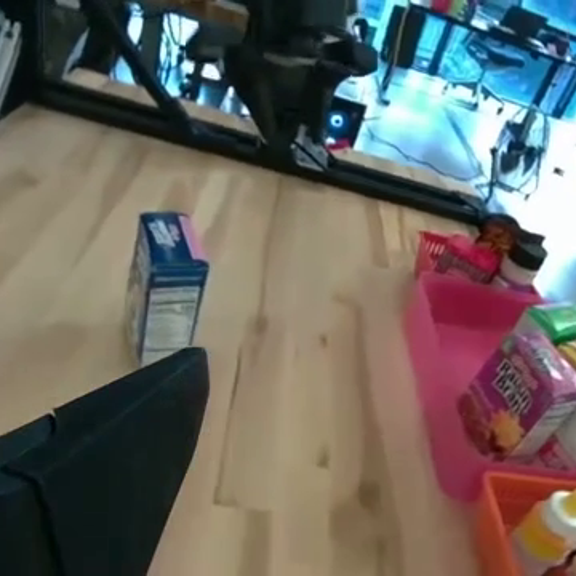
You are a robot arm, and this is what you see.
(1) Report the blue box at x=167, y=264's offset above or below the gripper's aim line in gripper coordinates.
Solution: Down: 6.5 cm.
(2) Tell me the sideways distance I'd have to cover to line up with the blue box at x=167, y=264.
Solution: Left: 15.3 cm.
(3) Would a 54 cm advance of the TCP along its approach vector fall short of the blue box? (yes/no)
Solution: No.
